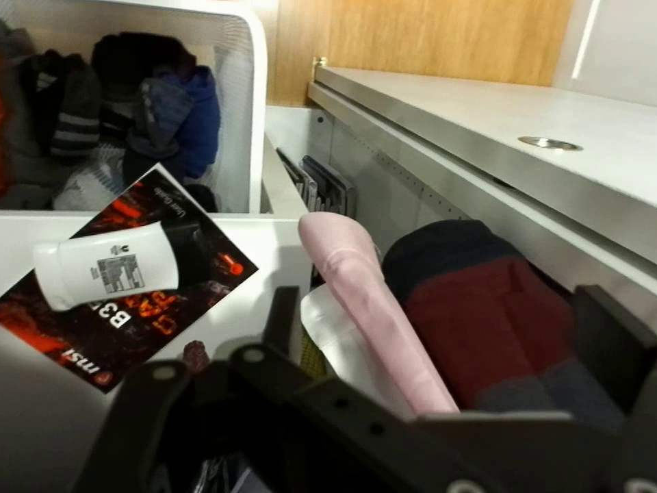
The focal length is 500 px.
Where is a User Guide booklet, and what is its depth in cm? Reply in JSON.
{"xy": [98, 337], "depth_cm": 50.6}
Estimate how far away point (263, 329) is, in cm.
55.3
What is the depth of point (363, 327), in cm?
32.9
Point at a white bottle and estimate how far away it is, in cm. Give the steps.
Location: (144, 259)
Edges: (116, 232), (127, 295)
Span in the image = sqrt((127 - 116)**2 + (295 - 232)**2) = 64 px
True span ~ 6.0 cm
Depth = focal length * true span / span in the image = 500 * 6.0 / 64 = 46.9 cm
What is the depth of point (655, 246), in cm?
31.3
